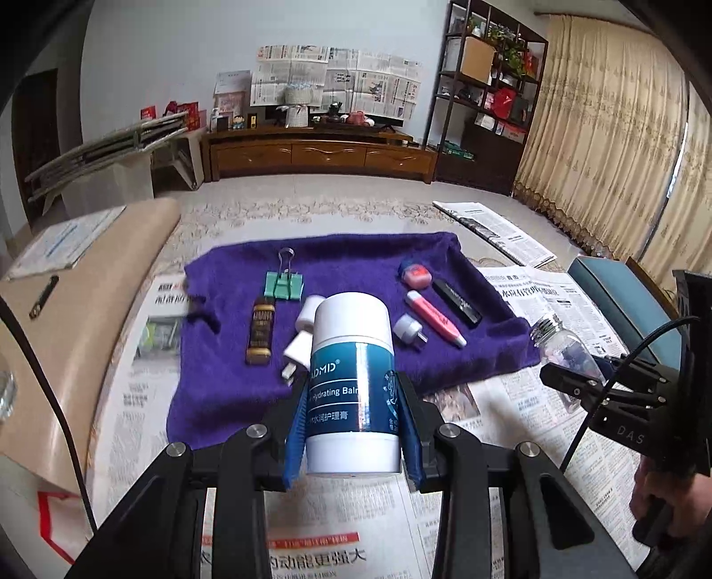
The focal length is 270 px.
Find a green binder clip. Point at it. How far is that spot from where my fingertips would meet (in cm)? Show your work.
Where the fingertips would meet: at (351, 381), depth ≈ 13.1 cm
Green binder clip: at (283, 284), depth ≈ 29.5 cm
Ahead = object depth − fingertip depth = 29.5 − 13.1 = 16.4 cm
Right of the fingertips ≈ -7.5 cm
Down from the fingertips ≈ -6.3 cm
Distance = √(ahead² + right² + down²) = √(16.4² + (-7.5)² + (-6.3)²) = 19.1 cm
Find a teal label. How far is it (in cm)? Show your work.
Pixel: (352, 385)
Edges: (309, 389), (394, 387)
Size in pixels = √((394 − 309)² + (389 − 387)²) = 85 px
Real size ≈ 3.1 cm
Distance = focal length × real size / size in pixels = 270 × 3.1 / 85 = 9.8 cm
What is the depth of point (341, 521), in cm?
15.1
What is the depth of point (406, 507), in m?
0.162
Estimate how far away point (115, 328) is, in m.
0.228
